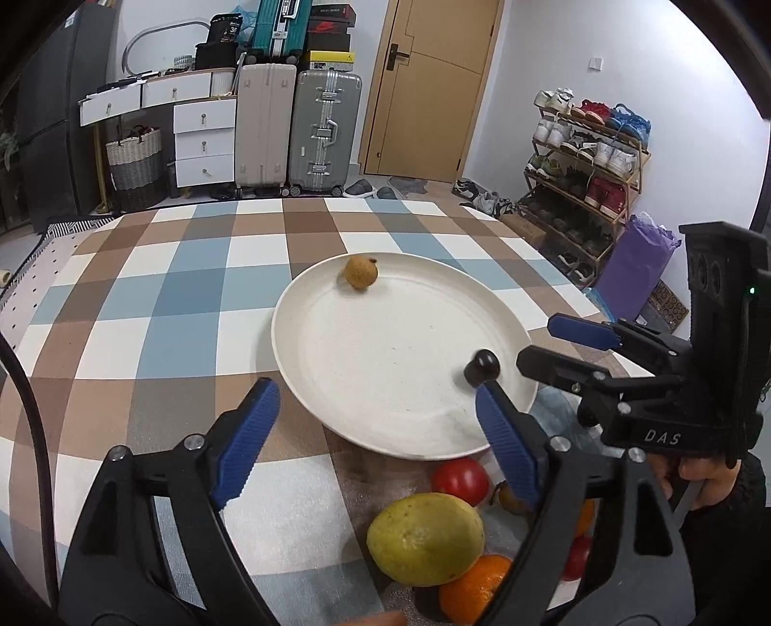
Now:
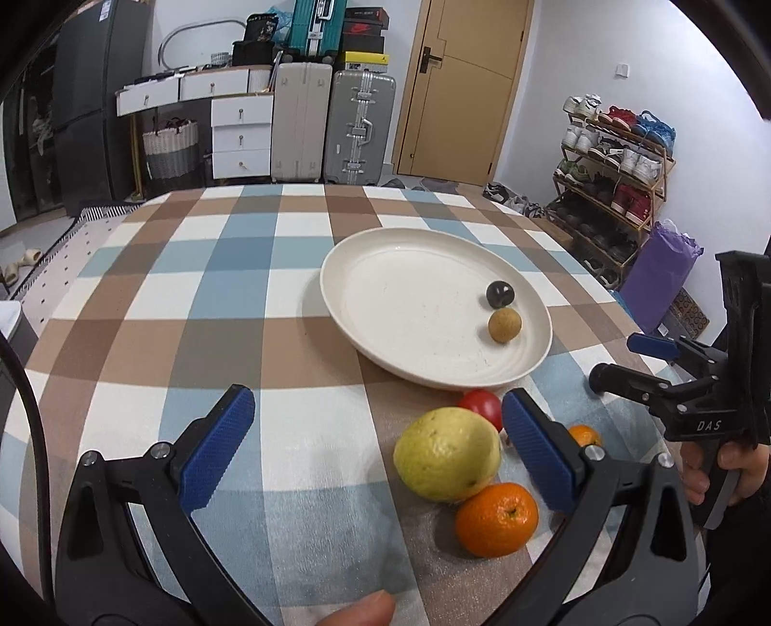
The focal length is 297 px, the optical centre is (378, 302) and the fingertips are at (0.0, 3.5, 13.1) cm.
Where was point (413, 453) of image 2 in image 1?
[388, 551]
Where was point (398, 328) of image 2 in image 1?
[364, 383]
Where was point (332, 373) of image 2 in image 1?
[292, 443]
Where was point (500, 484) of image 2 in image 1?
[485, 559]
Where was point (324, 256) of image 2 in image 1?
[278, 295]
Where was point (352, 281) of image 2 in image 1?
[311, 323]
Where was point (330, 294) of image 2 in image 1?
[284, 345]
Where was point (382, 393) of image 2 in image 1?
[350, 463]
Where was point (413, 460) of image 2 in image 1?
[388, 558]
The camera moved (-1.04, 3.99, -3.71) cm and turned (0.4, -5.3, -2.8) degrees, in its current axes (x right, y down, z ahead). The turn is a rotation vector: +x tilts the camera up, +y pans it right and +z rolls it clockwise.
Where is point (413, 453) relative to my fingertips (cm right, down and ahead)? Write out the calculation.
Same point in image 1: (388, 551)
Lens distortion: too large to triangulate
Depth ~ 14.0 cm
Right of the camera ~ 1.9 cm
Down from the camera ~ 7.9 cm
From the fingertips = (right, down, depth) - fingertips = (1.9, 7.9, 14.0) - (0.0, 3.5, 13.1) = (1.9, 4.4, 0.9) cm
Between the fingers? no
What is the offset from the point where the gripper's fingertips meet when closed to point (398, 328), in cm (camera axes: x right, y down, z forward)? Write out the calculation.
Same point in image 1: (364, 383)
Lens distortion: small
Corrected for the turn = (364, 383) rotated by (-0.4, 5.3, 2.8) degrees = (387, 385)
Parallax in y = 385 - 328 = 57 px
Pixels from centre = 385 - 302 = 83 px
Depth = (focal length * move down - pixels from centre * move ahead) / parallax = (297 * 3.99 - 83 * (-3.71)) / 57 = (1185.03 - (-307.93)) / 57 = 1492.96 / 57 = 26.2 cm
Right of the camera = (x - centre x) * depth / focal length = (398 - 378) * 26.2 / 297 = 1.8 cm
Down from the camera = (y - centre y) * depth / focal length = (328 - 302) * 26.2 / 297 = 2.3 cm
From the fingertips = (right, down, depth) - fingertips = (1.8, 2.3, 26.2) - (0.0, 3.5, 13.1) = (1.8, -1.2, 13.1) cm
Between the fingers? no
